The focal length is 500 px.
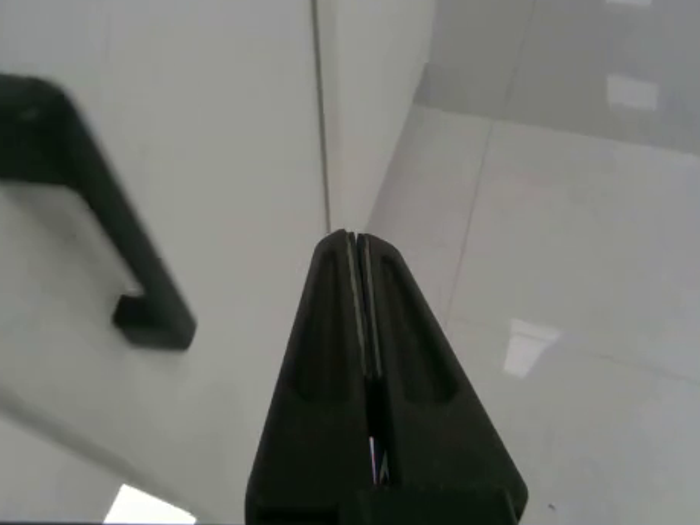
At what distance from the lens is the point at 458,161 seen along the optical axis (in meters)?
1.107

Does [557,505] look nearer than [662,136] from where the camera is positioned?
Yes

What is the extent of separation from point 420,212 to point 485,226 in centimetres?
12.9

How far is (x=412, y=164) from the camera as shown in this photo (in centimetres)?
109.8

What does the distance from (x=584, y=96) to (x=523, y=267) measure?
367 mm

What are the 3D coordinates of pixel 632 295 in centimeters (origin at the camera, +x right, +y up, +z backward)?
(49.2, -5.8, -90.6)

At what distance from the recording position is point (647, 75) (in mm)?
940

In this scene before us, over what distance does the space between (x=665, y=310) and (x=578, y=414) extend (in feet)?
0.881

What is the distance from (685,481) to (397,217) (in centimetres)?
61.0

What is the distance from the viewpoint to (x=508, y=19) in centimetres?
92.6

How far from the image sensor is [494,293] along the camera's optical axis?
35.57 inches

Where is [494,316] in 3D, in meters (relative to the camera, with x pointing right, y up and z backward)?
(0.246, -0.093, -0.875)

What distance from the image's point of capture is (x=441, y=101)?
3.681 ft

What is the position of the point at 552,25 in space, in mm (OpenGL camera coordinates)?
(361, 424, -917)

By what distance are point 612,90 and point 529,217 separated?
10.95 inches

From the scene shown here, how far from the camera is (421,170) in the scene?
1.086 m

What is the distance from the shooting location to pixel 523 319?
87.2cm

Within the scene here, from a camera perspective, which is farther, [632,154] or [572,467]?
[632,154]

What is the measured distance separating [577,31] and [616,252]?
406mm

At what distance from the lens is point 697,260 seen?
95.5 centimetres
